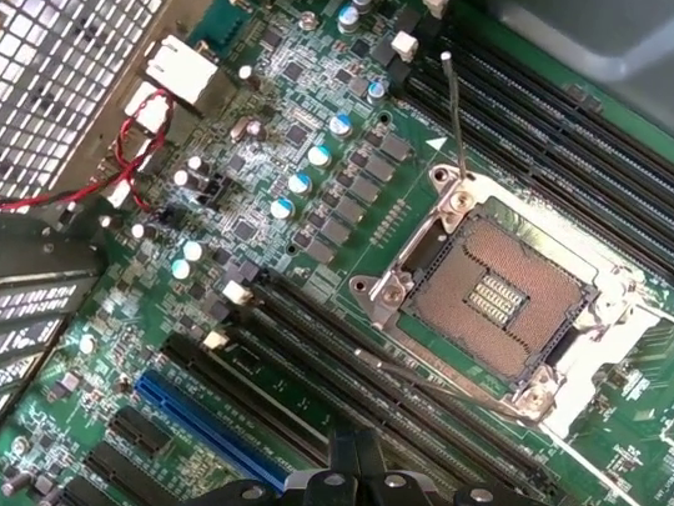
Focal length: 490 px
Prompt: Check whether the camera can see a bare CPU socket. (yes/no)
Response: Yes

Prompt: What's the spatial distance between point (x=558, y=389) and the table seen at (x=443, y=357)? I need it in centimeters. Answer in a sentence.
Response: I don't see any table in this image.

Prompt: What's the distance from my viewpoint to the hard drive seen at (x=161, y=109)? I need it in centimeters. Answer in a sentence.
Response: This photo doesn't show any hard drive.

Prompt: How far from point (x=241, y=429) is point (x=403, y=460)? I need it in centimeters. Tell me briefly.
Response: 7.1 centimetres

